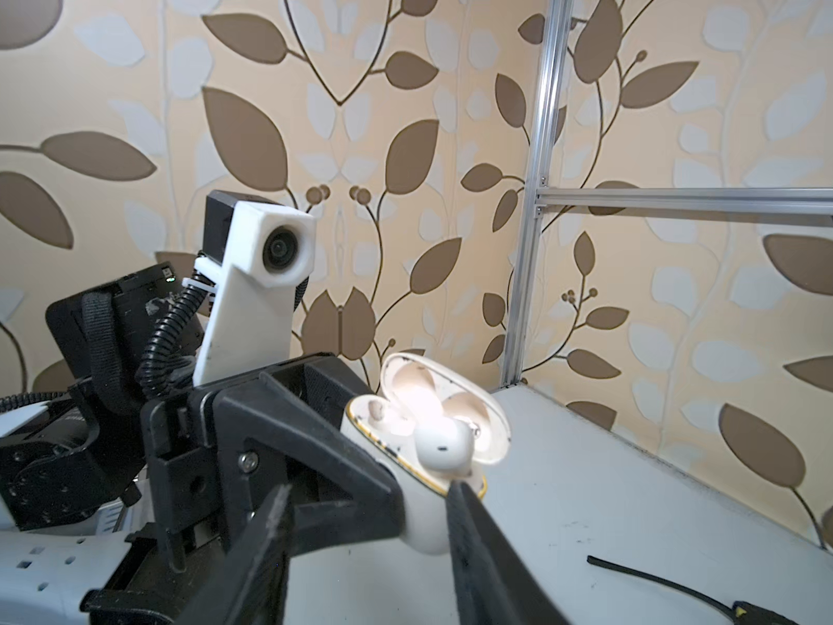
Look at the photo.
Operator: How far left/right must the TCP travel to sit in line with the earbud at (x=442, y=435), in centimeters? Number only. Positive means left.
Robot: -2.3
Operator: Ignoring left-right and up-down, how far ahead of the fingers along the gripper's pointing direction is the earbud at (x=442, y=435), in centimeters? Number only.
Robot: 1.6
